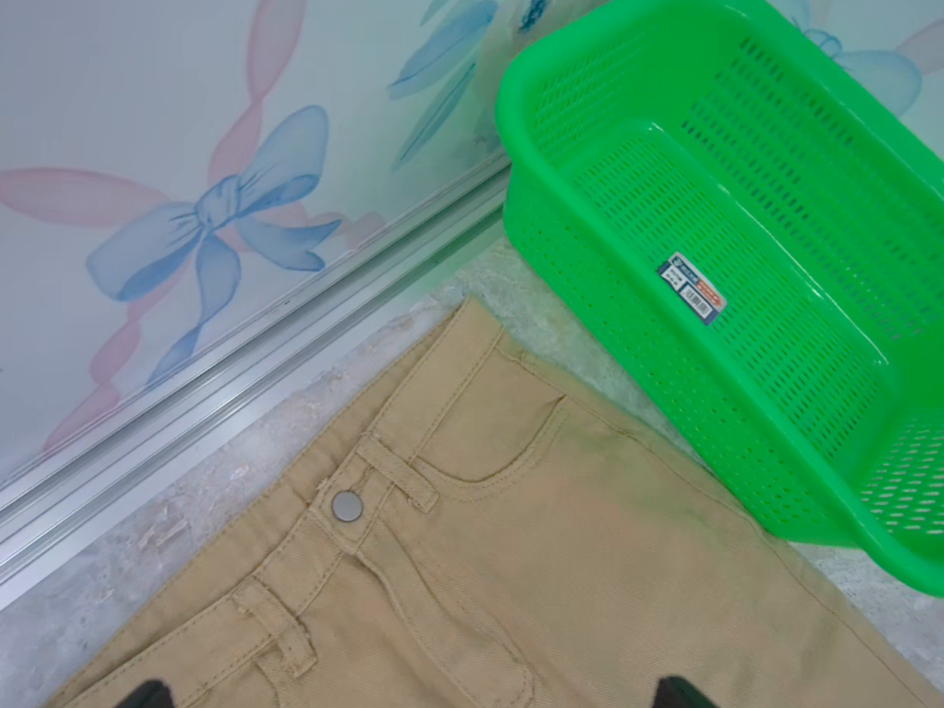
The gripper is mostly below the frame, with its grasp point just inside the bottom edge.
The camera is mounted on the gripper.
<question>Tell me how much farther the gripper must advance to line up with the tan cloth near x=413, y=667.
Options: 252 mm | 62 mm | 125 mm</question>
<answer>125 mm</answer>
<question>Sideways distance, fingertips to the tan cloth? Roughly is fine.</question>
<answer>1 mm left.</answer>
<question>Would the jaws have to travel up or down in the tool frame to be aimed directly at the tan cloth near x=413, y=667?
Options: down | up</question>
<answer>down</answer>
